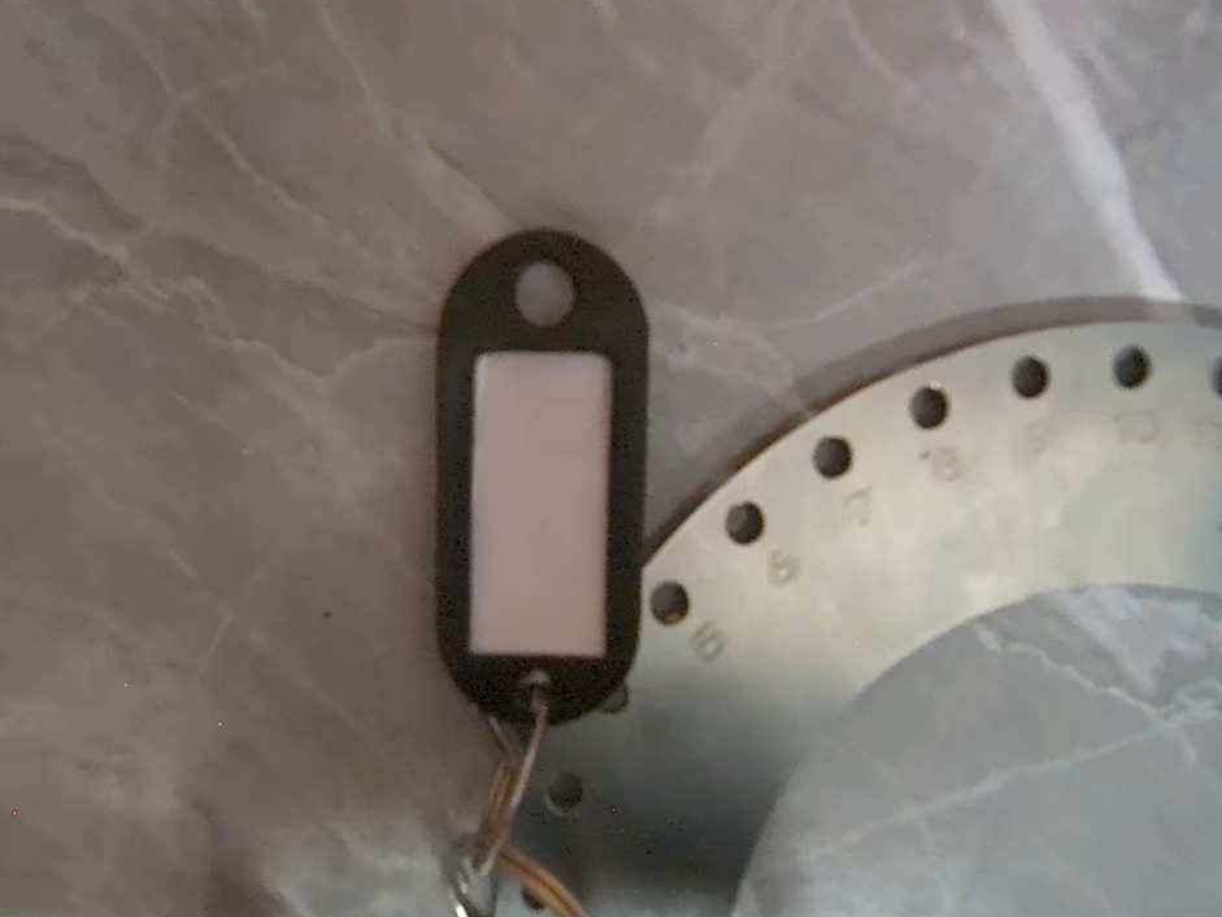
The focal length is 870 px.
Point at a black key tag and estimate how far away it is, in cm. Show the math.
Pixel: (543, 337)
Edges: (438, 475), (643, 476)
Apparent size = sqrt((643 - 438)^2 + (476 - 475)^2) = 205 px
Real size ≈ 2.2 cm
Distance from the camera = focal length * real size / apparent size = 870 * 2.2 / 205 = 9.3 cm
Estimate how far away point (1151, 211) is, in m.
0.095
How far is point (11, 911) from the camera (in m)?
0.100
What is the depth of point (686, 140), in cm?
9.1
